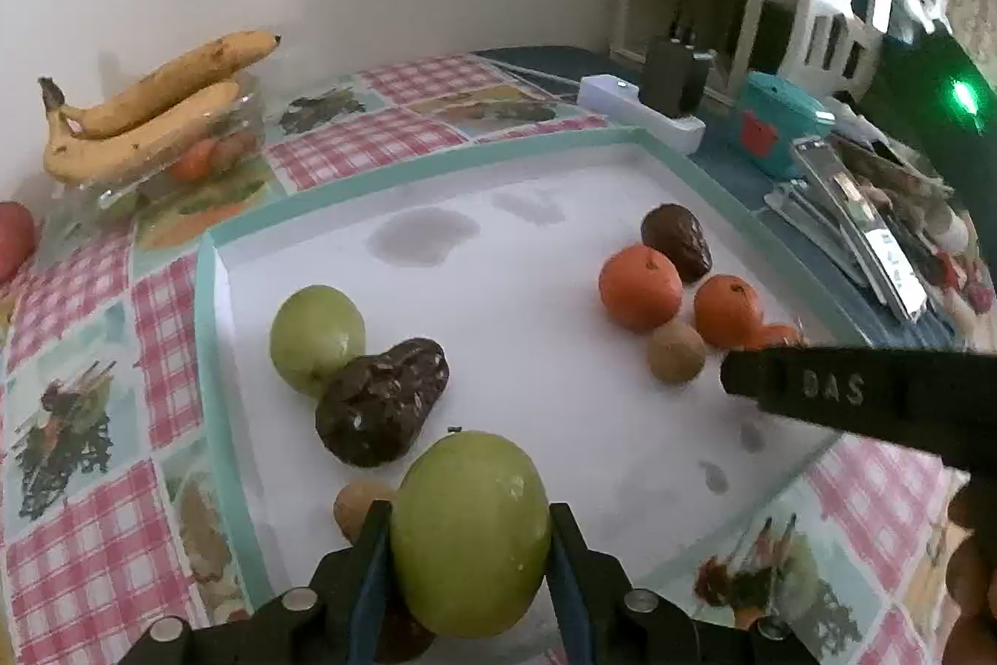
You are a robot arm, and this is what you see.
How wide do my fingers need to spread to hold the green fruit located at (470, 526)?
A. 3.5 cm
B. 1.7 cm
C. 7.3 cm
A. 3.5 cm
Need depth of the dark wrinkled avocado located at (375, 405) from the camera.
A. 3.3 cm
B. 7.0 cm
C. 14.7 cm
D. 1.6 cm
C. 14.7 cm
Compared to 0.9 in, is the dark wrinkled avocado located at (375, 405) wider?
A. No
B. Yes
B. Yes
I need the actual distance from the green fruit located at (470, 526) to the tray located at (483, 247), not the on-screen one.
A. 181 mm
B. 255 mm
A. 181 mm
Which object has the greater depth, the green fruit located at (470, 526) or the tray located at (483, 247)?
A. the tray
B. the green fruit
A. the tray
